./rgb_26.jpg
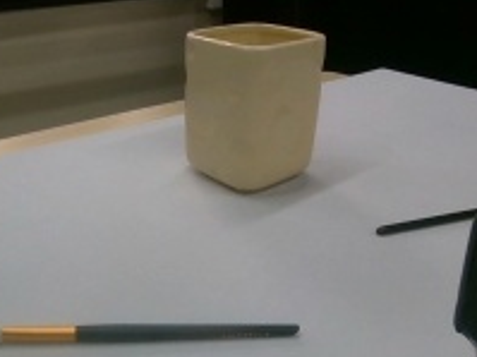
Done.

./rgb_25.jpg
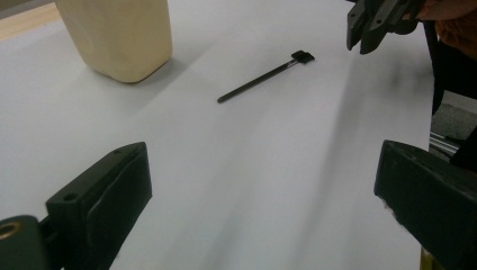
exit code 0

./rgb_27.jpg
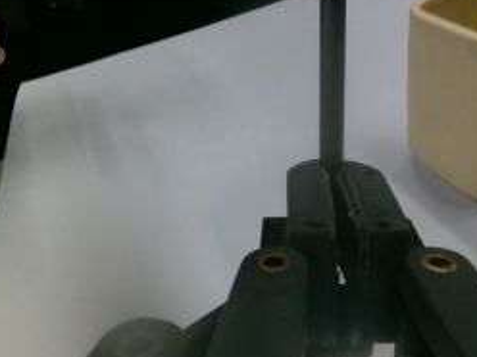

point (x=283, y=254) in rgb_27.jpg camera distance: 71 millimetres.
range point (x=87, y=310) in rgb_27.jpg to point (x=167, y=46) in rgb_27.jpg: 374 millimetres.
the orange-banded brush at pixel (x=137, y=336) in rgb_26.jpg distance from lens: 248 millimetres.
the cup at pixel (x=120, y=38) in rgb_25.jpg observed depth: 226 millimetres.
